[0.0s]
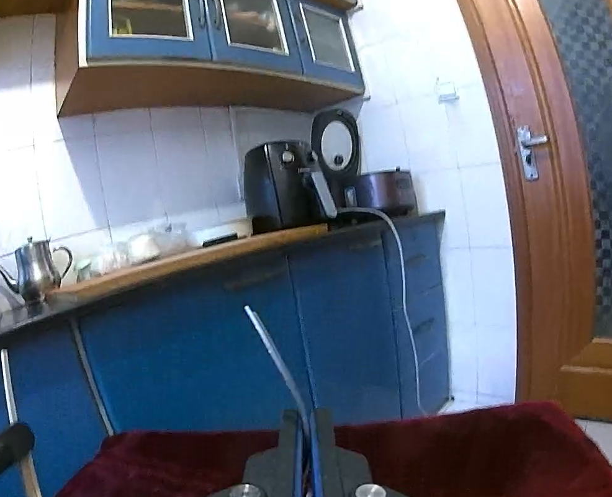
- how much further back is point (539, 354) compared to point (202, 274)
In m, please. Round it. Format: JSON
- {"answer_m": 0.5}
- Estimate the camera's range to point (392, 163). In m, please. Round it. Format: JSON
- {"answer_m": 1.5}
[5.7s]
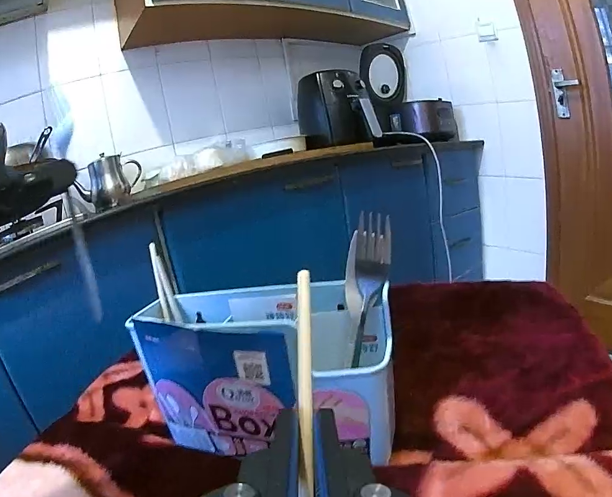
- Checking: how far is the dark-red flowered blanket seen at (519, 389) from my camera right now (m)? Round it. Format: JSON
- {"answer_m": 0.3}
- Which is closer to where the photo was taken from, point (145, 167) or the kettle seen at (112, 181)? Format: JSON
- {"answer": "kettle seen at (112, 181)"}
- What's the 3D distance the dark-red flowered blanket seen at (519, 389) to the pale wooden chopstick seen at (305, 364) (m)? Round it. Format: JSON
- {"answer_m": 0.2}
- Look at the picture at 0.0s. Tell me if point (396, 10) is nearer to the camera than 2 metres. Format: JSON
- {"answer": true}
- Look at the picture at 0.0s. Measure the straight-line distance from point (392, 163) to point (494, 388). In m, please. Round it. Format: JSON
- {"answer_m": 1.0}
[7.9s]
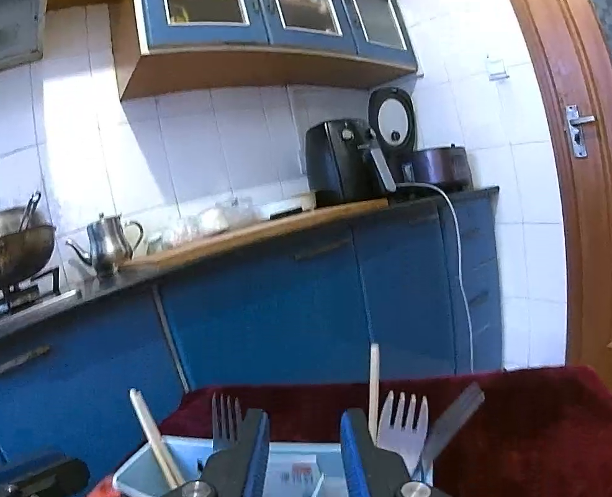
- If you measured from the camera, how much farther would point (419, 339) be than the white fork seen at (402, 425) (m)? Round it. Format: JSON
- {"answer_m": 0.9}
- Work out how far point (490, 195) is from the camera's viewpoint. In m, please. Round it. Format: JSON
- {"answer_m": 1.3}
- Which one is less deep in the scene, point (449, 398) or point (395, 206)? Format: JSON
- {"answer": "point (449, 398)"}
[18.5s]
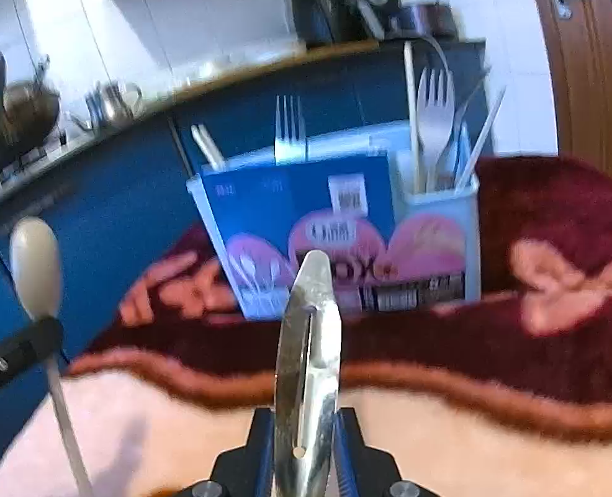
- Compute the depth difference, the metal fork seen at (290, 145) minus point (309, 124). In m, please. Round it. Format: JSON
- {"answer_m": -0.6}
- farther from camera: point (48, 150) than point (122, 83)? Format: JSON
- {"answer": false}
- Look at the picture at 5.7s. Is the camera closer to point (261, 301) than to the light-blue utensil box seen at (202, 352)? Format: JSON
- {"answer": false}
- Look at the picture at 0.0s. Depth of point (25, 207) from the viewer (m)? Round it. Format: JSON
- {"answer_m": 0.8}
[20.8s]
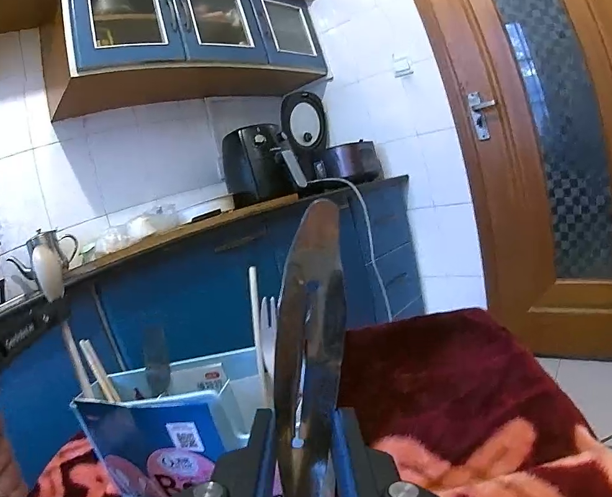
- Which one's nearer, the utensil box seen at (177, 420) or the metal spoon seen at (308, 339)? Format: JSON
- {"answer": "metal spoon"}
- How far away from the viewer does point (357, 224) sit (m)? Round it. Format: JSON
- {"answer_m": 1.3}
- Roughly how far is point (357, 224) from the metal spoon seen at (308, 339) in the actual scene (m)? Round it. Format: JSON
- {"answer_m": 1.2}
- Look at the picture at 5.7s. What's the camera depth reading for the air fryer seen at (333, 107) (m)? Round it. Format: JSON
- {"answer_m": 1.2}
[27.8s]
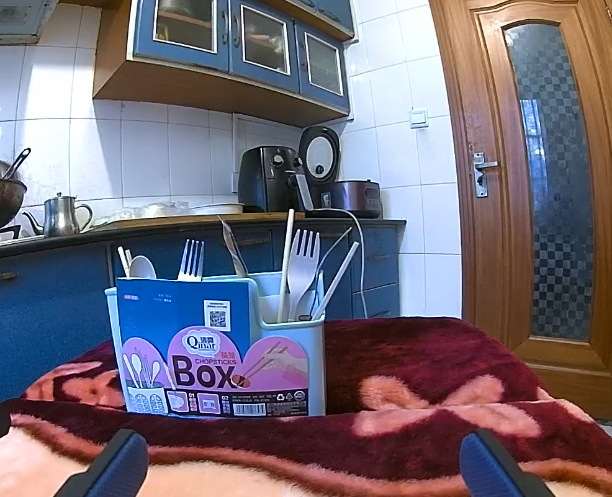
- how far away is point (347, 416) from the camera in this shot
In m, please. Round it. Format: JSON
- {"answer_m": 0.3}
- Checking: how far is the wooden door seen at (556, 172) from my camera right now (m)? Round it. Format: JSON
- {"answer_m": 1.2}
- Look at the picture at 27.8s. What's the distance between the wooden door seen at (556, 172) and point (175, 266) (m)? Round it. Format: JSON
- {"answer_m": 1.3}
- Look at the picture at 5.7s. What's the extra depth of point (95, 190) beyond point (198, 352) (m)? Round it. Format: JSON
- {"answer_m": 0.7}
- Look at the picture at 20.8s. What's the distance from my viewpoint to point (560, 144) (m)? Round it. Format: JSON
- {"answer_m": 1.1}
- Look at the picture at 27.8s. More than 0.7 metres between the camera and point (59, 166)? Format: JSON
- {"answer": true}
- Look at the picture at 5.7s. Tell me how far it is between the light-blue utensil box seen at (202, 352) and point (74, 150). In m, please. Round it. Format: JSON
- {"answer_m": 1.1}
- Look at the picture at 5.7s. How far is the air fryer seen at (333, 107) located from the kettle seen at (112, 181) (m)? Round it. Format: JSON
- {"answer_m": 0.7}
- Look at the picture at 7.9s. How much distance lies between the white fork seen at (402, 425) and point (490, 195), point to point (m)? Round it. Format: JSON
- {"answer_m": 1.3}
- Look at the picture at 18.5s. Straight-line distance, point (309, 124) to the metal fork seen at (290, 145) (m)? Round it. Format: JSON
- {"answer_m": 0.6}
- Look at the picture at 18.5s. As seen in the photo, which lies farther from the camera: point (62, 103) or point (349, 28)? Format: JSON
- {"answer": "point (349, 28)"}
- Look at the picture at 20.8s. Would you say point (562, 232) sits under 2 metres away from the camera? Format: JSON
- {"answer": true}
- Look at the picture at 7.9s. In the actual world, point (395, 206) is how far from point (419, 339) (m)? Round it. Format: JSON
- {"answer_m": 0.4}
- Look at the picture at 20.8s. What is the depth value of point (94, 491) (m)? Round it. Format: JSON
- {"answer_m": 0.3}
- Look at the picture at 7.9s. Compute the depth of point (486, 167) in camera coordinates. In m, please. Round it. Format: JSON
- {"answer_m": 1.3}
